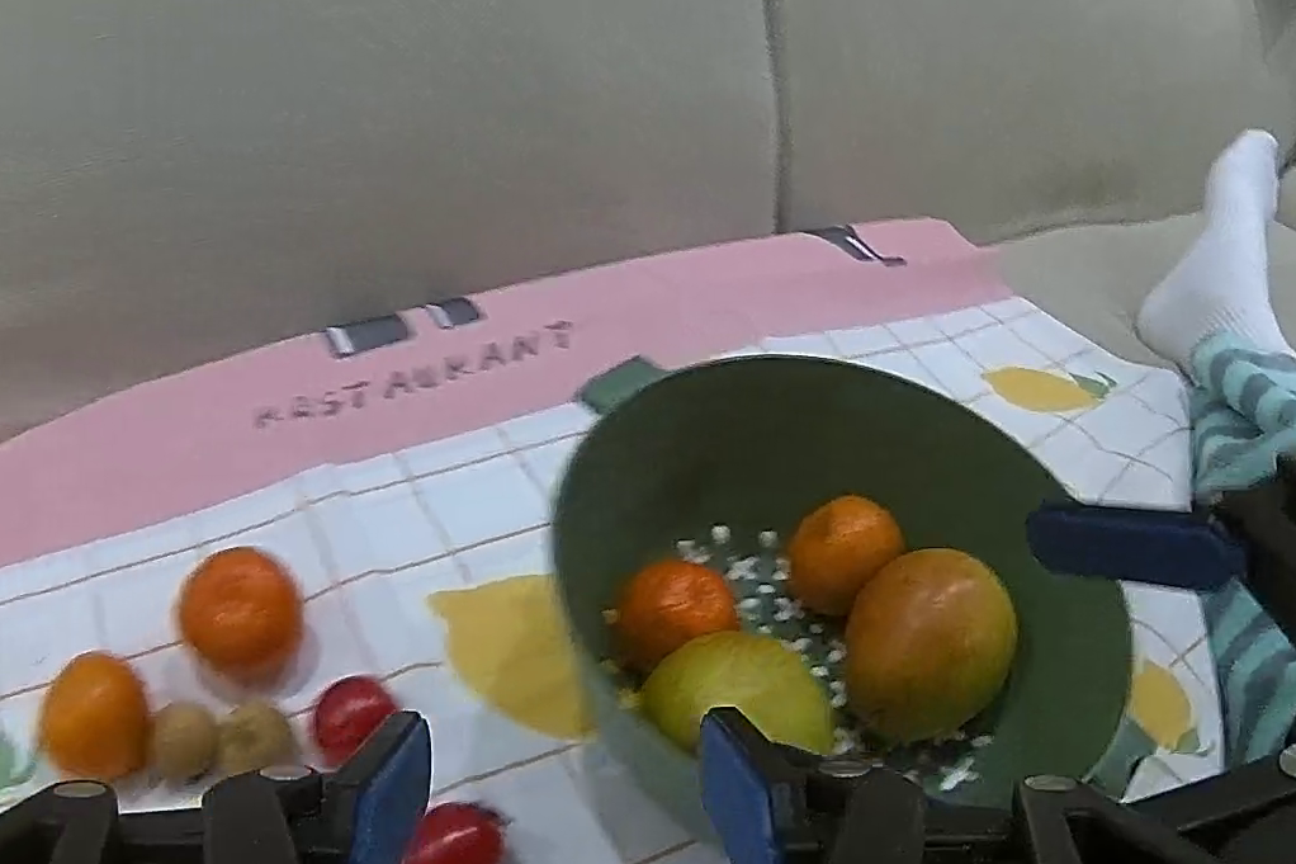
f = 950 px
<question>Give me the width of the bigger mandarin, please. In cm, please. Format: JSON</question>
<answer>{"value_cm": 4.9}</answer>
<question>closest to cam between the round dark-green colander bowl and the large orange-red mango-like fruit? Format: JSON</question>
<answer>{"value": "large orange-red mango-like fruit"}</answer>
